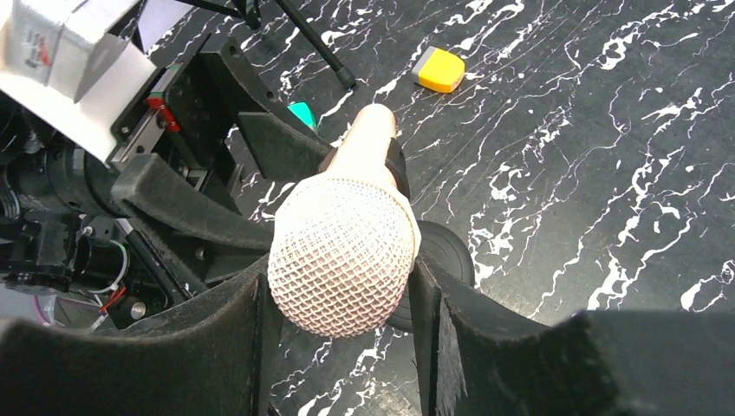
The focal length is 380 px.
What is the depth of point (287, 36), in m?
0.54
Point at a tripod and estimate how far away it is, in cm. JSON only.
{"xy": [345, 78], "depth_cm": 46.6}
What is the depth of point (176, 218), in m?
0.16
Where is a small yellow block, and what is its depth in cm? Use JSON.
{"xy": [437, 73], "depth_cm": 43.0}
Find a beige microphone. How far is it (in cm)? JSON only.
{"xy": [345, 236], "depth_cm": 10.3}
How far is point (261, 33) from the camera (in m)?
0.55
